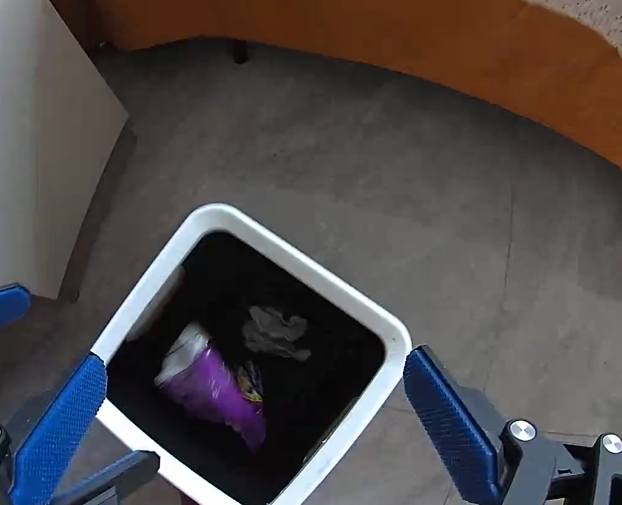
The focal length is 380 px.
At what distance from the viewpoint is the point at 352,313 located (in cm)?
28.3

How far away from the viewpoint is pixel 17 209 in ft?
1.145

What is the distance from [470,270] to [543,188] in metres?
0.255

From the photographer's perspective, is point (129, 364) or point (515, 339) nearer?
point (129, 364)

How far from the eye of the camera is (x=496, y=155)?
25.53 inches

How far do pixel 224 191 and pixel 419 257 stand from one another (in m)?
0.340

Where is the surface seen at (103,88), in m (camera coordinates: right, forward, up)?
(-0.298, 0.455, 0.247)

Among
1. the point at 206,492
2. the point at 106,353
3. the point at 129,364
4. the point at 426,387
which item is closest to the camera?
the point at 426,387

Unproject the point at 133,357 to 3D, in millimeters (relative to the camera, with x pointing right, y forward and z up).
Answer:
(-158, 301, -96)

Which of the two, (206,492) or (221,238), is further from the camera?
(221,238)

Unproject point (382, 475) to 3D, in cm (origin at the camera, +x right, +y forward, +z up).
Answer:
(12.4, 50.9, -34.8)

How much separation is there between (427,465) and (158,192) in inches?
25.49

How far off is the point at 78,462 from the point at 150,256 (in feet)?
1.324

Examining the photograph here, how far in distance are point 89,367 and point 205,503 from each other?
219mm

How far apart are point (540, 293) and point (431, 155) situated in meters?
0.321

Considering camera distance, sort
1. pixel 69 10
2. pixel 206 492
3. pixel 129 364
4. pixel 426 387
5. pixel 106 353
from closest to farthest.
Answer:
pixel 426 387
pixel 206 492
pixel 106 353
pixel 129 364
pixel 69 10

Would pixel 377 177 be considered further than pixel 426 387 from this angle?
Yes

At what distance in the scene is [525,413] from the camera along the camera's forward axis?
538mm

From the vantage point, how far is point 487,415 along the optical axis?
8.0cm

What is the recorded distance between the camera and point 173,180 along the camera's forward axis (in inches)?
24.15

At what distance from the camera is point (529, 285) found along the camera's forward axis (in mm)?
592

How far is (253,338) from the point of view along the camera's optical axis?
0.472 meters

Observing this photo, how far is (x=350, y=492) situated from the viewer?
0.501 metres
